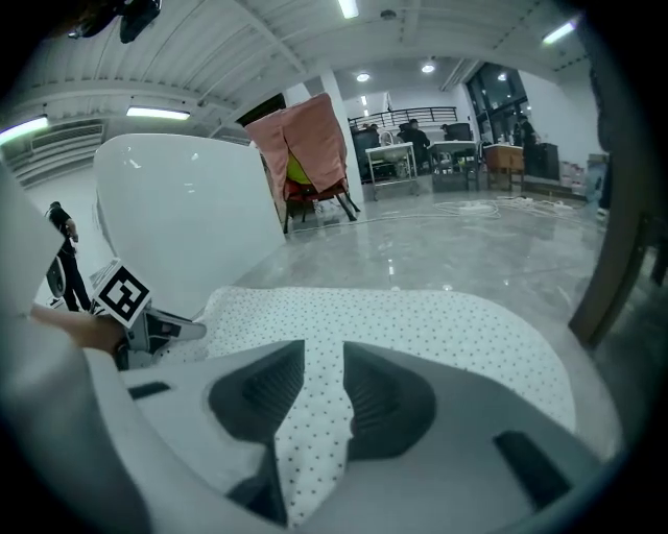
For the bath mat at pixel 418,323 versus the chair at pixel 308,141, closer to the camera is the bath mat.
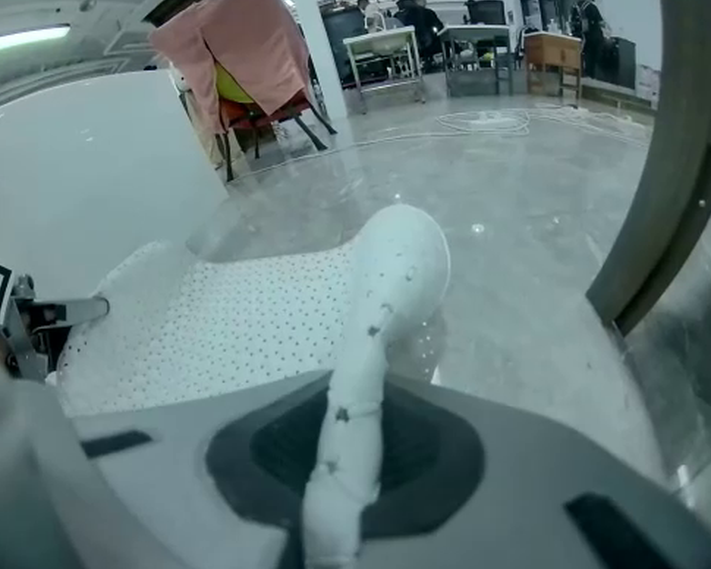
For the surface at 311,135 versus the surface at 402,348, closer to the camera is the surface at 402,348.
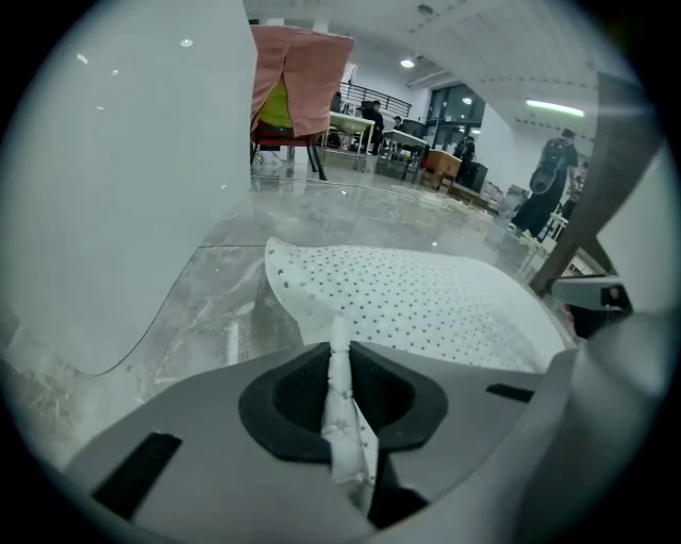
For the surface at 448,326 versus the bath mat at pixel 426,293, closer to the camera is the surface at 448,326.
